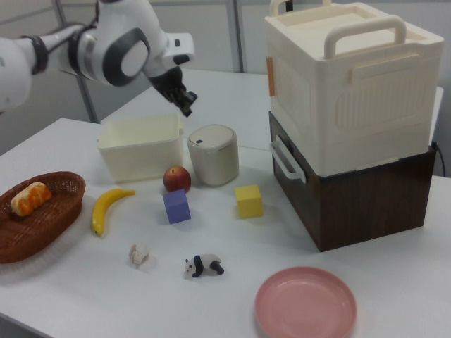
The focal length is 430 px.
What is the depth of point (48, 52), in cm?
77.0
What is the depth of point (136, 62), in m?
0.788
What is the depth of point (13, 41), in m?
0.620
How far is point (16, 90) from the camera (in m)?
0.607
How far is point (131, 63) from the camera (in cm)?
78.0
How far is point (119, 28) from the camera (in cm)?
76.1
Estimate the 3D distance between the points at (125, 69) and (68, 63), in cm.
12.0
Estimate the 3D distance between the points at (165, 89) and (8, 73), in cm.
38.8
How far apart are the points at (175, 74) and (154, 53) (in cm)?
8.4
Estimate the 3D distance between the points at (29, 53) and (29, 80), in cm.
13.6
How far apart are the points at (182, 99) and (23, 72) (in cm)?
43.7
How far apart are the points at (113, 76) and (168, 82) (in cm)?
17.1
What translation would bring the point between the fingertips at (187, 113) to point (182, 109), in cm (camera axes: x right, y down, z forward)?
-0.9, -0.4, -3.1
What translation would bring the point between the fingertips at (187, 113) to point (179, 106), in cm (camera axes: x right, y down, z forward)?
-1.8, -1.1, -3.0
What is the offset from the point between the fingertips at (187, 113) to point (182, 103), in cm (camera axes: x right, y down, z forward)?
-0.8, -1.7, -4.8
